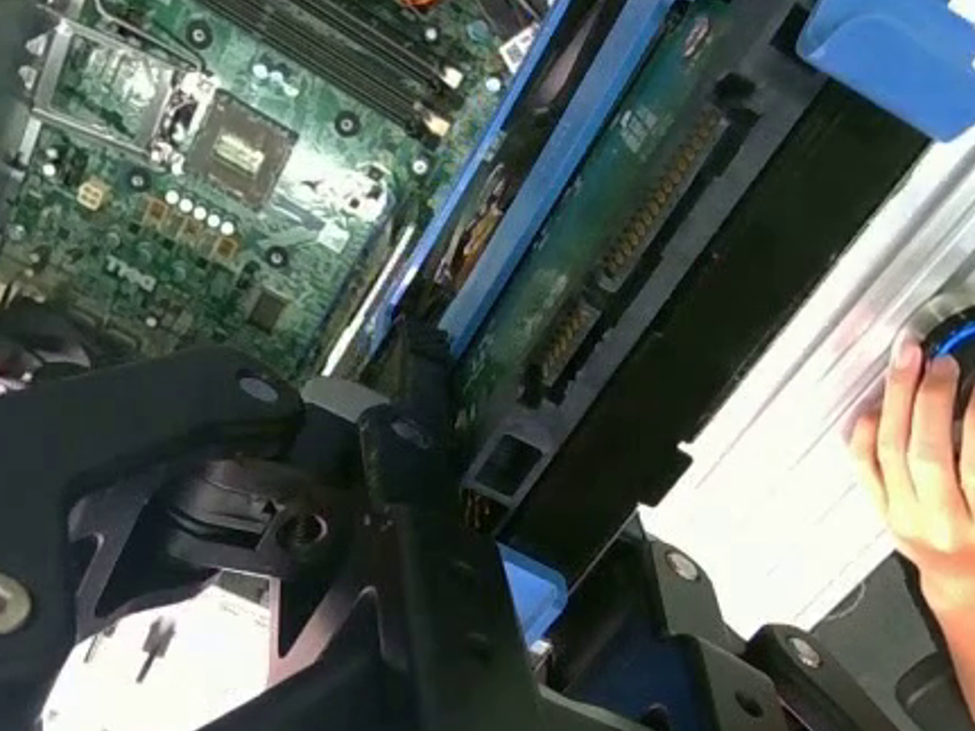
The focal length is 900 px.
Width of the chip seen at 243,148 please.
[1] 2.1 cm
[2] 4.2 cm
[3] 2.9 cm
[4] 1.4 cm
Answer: [2]
